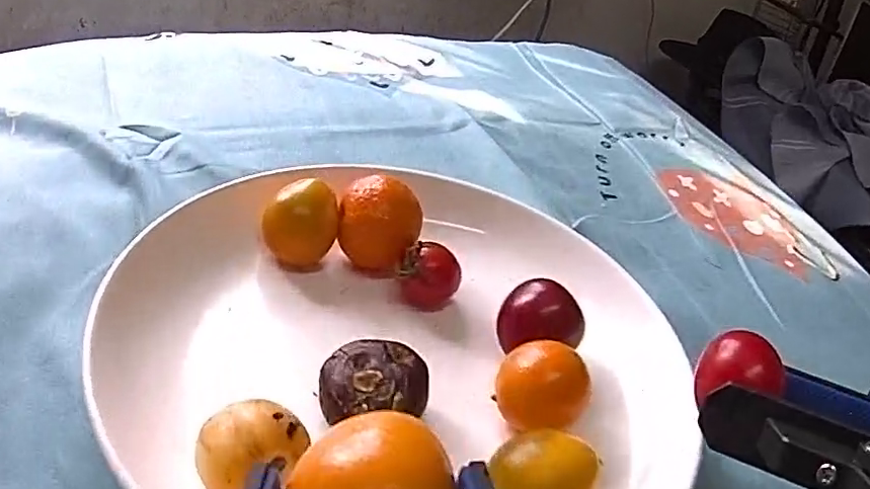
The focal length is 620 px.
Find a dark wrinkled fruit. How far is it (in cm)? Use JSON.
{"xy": [372, 381], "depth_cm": 23.2}
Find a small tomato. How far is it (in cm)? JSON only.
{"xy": [430, 274], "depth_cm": 28.6}
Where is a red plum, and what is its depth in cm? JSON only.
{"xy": [541, 313], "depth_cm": 25.9}
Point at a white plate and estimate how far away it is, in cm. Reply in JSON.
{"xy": [184, 325], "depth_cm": 26.2}
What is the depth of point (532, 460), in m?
0.199
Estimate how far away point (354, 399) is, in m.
0.229
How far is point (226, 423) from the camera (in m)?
0.194
